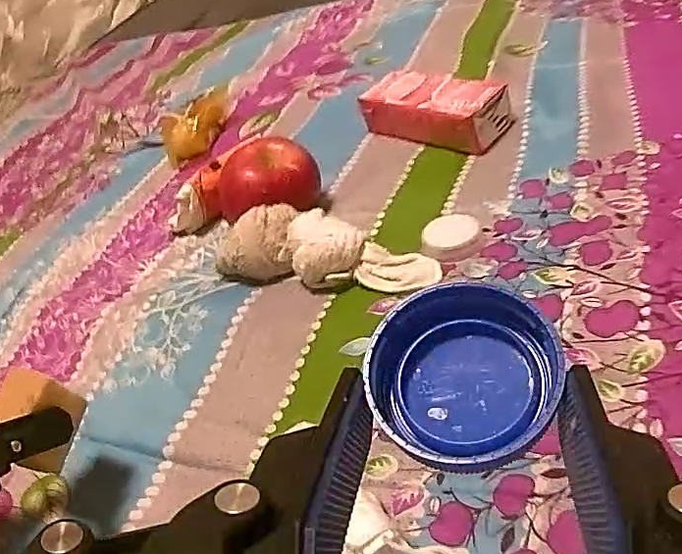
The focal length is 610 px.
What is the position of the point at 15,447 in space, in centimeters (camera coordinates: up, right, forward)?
(-7.7, -14.9, 23.4)

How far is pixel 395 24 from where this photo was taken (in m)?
0.755

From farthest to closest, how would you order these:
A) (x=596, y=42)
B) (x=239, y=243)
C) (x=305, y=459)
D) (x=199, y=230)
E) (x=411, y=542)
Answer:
1. (x=596, y=42)
2. (x=199, y=230)
3. (x=239, y=243)
4. (x=411, y=542)
5. (x=305, y=459)

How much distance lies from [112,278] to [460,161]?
29.6cm

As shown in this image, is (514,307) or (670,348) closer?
(514,307)

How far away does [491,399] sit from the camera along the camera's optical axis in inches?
4.58

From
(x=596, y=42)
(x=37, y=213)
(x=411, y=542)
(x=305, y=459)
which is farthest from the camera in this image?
(x=37, y=213)

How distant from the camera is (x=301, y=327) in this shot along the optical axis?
0.362 meters

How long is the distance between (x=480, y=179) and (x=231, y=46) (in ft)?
1.893

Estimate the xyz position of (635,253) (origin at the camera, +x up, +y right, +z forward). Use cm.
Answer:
(1.2, 16.7, 31.5)

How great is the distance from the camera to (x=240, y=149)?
448mm

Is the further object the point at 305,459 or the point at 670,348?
the point at 670,348

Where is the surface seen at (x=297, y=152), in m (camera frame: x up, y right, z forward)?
(0.091, -0.033, 0.440)

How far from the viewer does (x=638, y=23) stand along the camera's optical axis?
1.872 feet

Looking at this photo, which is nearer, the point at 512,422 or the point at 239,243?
the point at 512,422

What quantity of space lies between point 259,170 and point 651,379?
0.973 ft

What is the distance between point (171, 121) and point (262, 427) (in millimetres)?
395

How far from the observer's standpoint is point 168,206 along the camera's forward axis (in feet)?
1.768

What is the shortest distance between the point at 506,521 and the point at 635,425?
0.238 ft

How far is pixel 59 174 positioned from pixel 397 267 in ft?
1.744

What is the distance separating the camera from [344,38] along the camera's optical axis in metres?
0.758

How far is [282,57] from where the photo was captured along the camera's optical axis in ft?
2.526

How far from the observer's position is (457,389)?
0.393 feet
